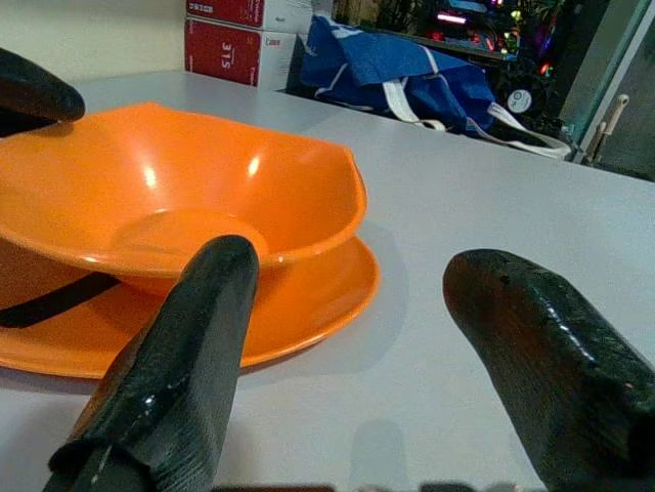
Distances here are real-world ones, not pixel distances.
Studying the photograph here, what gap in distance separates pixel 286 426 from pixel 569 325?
0.403ft

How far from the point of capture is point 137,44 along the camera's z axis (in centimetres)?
66.6

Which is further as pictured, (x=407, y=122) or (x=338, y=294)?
(x=407, y=122)

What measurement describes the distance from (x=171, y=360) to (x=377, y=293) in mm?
189

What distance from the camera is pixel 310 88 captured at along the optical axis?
2.827ft

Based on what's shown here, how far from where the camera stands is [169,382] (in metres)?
0.058

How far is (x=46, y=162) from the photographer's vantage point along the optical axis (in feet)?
0.728

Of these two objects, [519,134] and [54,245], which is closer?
[54,245]

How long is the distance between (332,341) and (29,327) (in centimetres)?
13.3

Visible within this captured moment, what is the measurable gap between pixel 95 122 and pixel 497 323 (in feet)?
0.860

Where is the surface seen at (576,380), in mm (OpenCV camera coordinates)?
(37, 20, 61)

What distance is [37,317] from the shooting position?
0.183 metres

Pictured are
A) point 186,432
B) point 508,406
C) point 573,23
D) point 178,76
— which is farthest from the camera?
point 573,23

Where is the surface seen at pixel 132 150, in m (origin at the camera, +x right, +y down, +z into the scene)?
(-0.127, -0.060, 0.268)

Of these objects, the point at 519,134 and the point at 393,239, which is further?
the point at 519,134

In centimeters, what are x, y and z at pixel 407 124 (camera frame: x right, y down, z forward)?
(13.1, -19.3, 67.8)

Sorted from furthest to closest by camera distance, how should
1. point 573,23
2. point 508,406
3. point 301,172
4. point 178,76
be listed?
point 573,23, point 178,76, point 301,172, point 508,406

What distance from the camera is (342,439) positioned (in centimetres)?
16.0

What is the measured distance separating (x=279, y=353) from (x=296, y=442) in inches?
1.35

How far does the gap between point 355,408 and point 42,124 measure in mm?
222

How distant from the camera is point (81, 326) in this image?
0.183 metres

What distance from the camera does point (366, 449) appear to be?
0.517 ft

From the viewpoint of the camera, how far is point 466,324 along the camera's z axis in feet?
0.322
